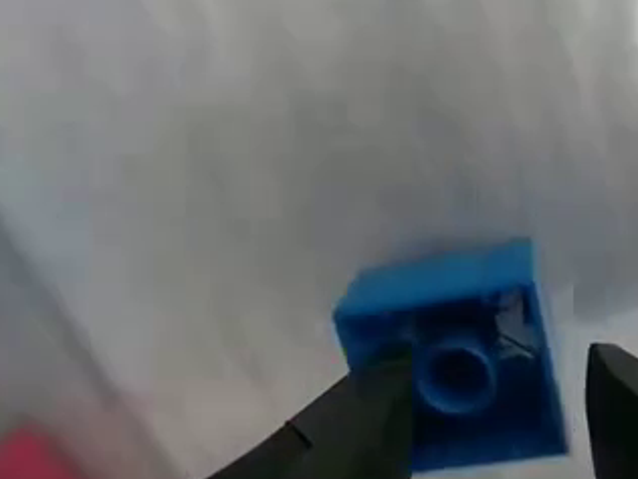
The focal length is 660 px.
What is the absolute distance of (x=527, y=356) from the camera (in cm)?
10.2

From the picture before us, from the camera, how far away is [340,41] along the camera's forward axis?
11.6 centimetres

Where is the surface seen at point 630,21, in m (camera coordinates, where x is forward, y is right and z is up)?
(0.100, 0.050, 0.035)

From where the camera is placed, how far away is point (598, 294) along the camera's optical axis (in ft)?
0.377

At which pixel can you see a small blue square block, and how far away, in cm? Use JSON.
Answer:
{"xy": [455, 360], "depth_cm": 10.3}

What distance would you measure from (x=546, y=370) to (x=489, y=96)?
4.7cm

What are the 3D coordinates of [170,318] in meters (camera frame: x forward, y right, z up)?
(0.145, -0.030, -0.017)

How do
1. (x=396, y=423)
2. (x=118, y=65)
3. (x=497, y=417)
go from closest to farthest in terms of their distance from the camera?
(x=396, y=423)
(x=497, y=417)
(x=118, y=65)

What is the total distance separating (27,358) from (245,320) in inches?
2.12

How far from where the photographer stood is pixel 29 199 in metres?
0.146

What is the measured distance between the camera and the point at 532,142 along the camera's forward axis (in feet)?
0.363

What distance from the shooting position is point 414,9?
11.0 cm

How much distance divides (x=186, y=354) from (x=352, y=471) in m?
0.088

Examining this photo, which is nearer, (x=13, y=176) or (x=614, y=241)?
(x=614, y=241)

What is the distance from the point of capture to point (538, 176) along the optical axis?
4.41 inches

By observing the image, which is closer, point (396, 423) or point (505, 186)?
point (396, 423)

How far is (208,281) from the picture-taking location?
139 mm

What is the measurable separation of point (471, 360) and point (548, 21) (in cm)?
5.7
